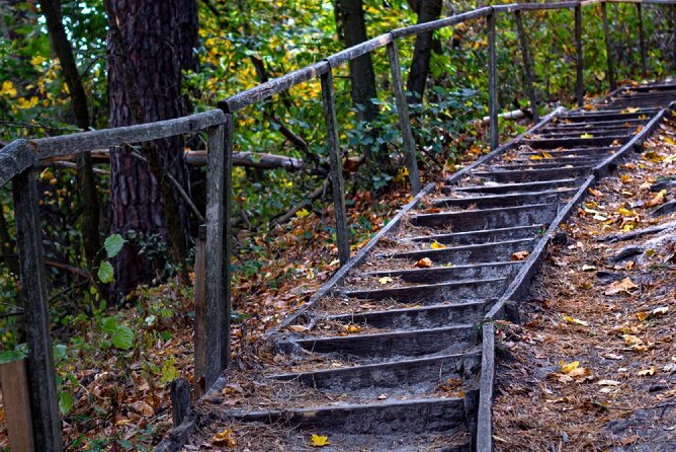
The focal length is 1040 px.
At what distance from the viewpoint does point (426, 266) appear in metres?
7.18

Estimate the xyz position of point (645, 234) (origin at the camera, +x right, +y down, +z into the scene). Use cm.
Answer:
(221, 6, 737)

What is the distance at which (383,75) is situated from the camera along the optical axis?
516 inches

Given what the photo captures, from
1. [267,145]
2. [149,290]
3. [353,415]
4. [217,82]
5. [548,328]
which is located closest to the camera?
[353,415]

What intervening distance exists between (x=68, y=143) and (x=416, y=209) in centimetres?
517

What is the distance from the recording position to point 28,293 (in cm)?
342

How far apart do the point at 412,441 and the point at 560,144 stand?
22.8 feet

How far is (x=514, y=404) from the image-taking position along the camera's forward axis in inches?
186

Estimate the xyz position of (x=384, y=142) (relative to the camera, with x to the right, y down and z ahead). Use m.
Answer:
(0.43, -0.78, 9.61)

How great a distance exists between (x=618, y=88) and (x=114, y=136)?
39.0 ft

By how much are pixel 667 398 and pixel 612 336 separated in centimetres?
102

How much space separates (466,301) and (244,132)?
5735 mm

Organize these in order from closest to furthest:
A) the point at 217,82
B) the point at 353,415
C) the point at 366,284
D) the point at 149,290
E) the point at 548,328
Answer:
the point at 353,415 < the point at 548,328 < the point at 366,284 < the point at 149,290 < the point at 217,82

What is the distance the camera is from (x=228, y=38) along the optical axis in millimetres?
11535

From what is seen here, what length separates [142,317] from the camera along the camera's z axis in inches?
308

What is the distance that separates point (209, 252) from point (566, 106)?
1002 centimetres

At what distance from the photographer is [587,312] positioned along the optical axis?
612cm

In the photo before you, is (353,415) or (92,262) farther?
(92,262)

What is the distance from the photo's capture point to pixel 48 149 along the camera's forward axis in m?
3.55

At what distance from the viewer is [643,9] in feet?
53.0

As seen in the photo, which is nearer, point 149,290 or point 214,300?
point 214,300

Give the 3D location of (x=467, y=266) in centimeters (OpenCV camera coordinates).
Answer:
(86, 27, 688)

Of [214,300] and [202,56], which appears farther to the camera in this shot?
[202,56]
